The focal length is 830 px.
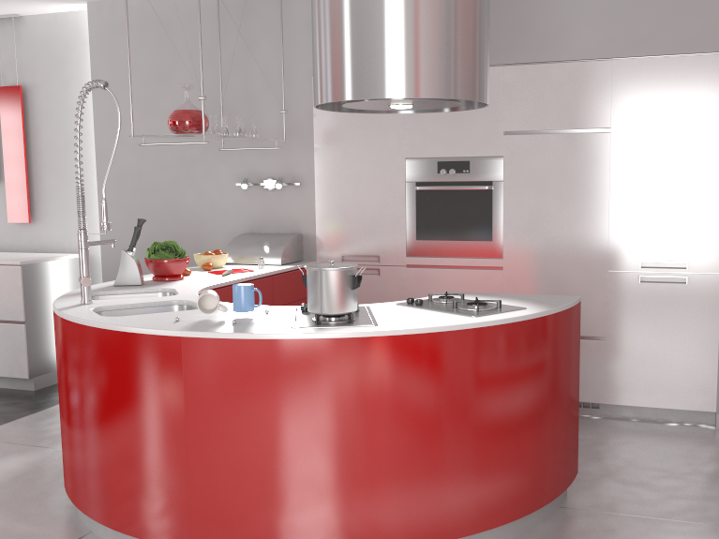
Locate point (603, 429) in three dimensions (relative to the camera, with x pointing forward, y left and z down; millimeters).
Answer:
(4533, -1350, 888)

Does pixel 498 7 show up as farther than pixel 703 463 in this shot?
Yes

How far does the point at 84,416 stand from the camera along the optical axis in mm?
3209

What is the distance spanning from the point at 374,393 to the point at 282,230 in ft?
8.81

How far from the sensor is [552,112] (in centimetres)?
466

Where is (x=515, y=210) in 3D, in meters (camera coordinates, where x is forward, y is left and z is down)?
(4.80, -0.90, -0.34)

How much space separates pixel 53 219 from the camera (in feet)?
20.6

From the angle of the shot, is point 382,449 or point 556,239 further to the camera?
point 556,239

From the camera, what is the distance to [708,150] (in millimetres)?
4382

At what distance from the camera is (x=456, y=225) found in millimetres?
4940

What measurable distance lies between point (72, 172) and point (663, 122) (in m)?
4.11

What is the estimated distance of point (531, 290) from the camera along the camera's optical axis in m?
4.81

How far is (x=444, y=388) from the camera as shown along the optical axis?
9.49ft

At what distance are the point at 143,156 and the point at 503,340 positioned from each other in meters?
3.49

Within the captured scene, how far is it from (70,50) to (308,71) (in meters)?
1.99

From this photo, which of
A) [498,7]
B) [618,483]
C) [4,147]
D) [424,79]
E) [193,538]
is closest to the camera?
[424,79]

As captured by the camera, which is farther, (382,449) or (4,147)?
(4,147)

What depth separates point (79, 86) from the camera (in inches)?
239

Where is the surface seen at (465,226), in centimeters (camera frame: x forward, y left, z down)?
(492, -63, -26)

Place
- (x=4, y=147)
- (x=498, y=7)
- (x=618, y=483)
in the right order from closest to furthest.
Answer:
(x=618, y=483), (x=498, y=7), (x=4, y=147)

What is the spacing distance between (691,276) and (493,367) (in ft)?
6.64

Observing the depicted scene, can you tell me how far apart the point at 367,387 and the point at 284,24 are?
3.11 meters

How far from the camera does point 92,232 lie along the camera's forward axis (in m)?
6.17
